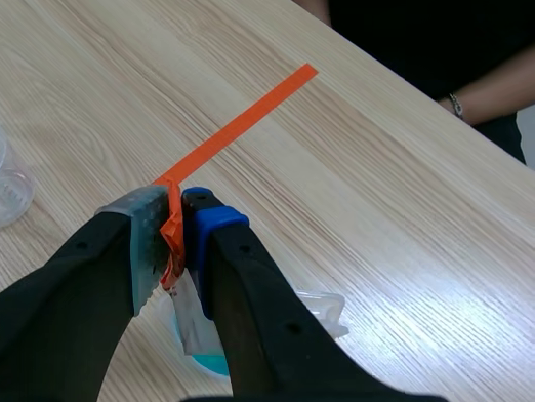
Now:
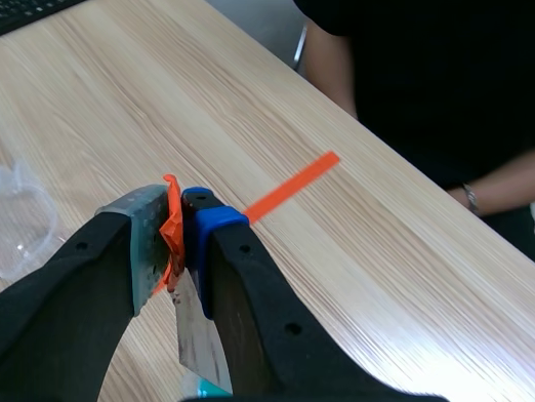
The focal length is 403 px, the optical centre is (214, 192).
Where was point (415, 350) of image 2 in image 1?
[403, 260]
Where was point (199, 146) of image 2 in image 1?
[164, 68]
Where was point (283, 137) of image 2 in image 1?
[255, 53]
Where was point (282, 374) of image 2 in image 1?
on the gripper
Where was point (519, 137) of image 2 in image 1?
[507, 38]
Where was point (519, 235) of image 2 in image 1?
[505, 148]
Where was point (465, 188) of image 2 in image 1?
[451, 97]
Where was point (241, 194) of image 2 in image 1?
[213, 115]
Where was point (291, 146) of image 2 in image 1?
[264, 61]
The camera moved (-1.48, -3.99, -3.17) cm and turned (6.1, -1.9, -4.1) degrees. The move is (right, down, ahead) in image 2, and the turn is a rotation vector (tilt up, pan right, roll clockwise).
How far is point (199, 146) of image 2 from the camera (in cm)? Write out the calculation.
Same point in image 1: (164, 68)
Lens distortion: small
Without the rotation = (164, 68) rotated by (-6.1, 1.9, 4.1) degrees = (186, 111)
Parallax in y = 111 - 146 = -35 px
Pixels from centre = 111 - 192 = -81 px
Depth = (focal length * move down - pixels from centre * move ahead) / parallax = (403 * (-3.99) - (-81) * (-3.17)) / (-35) = (-1607.97 - 256.77) / (-35) = -1864.74 / (-35) = 53.3 cm
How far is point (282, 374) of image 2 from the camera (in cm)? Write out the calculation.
Same point in image 1: it moves with the camera, so can't triangulate
Estimated depth ≈ 5.7 cm
